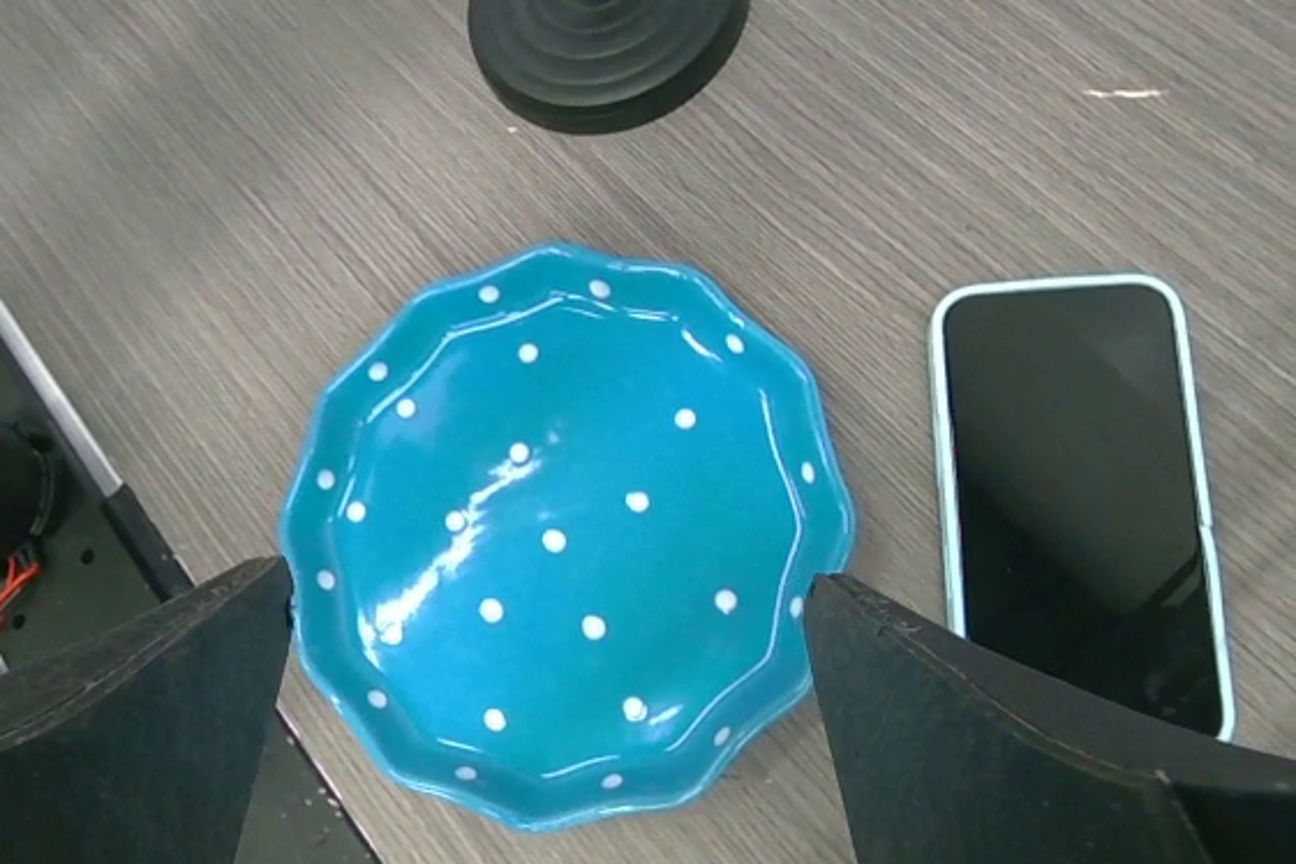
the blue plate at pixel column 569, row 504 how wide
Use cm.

19.3 centimeters wide.

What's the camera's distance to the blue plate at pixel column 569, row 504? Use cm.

Around 31.8 centimeters.

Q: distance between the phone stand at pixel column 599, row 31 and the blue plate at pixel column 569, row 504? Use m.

0.181 meters or so.

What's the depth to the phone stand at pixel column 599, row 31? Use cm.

34.1 centimeters from the camera.

